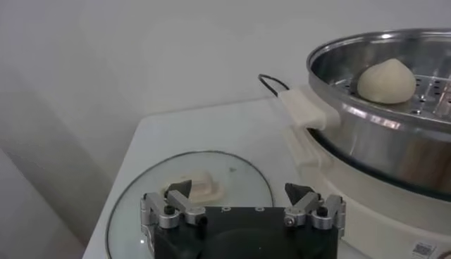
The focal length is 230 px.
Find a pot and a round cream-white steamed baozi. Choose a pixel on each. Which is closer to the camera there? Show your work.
Pot: pixel (390, 139), depth ≈ 19.9 cm
Round cream-white steamed baozi: pixel (385, 86), depth ≈ 31.9 cm
Comparison: 19.9 < 31.9
Answer: pot
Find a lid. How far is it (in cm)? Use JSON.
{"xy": [238, 179], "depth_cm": 43.1}
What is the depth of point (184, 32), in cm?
56.2
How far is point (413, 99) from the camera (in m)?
0.332
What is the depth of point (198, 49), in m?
0.588
